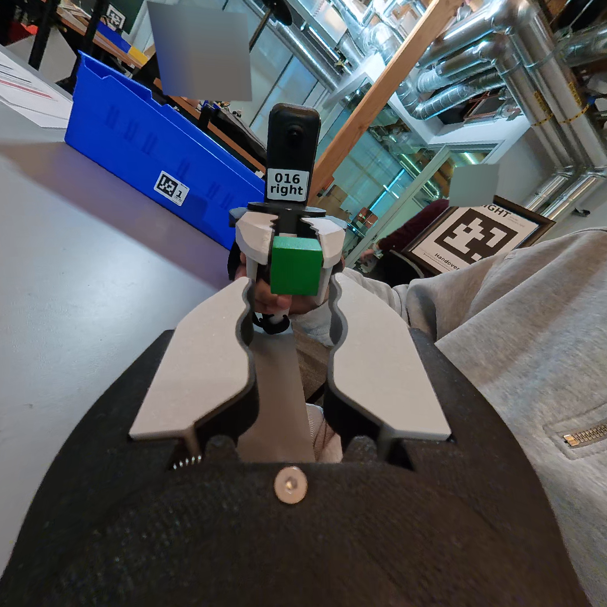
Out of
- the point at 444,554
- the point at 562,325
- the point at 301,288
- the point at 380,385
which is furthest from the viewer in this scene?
the point at 562,325

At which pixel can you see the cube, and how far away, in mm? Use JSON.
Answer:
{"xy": [297, 274], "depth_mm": 142}

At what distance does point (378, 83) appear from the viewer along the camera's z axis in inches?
96.22

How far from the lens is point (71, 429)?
12.5cm

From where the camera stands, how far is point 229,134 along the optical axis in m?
1.523

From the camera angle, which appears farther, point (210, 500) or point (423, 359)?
point (423, 359)

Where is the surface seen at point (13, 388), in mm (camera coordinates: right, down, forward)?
(-131, 38, 122)

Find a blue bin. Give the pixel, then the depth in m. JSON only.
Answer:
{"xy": [166, 160], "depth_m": 0.354}

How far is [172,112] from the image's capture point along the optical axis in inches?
19.05

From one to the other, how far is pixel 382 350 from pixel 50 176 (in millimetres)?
355

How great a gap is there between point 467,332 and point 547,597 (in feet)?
0.964

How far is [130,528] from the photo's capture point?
0.045 m

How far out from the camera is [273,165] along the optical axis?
0.821ft

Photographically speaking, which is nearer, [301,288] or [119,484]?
[119,484]

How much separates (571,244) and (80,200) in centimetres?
49.8

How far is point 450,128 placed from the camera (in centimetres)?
379.1

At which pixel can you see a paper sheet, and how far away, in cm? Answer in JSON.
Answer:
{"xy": [9, 74], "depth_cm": 38.0}

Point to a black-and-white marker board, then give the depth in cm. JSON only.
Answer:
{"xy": [472, 238], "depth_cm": 82.5}

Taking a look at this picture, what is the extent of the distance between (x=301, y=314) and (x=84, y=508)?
0.964 ft

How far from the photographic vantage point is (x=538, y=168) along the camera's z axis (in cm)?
274.4

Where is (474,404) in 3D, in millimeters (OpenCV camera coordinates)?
(42, 25, 70)

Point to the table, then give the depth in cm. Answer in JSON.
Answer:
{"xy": [55, 306], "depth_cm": 16.4}
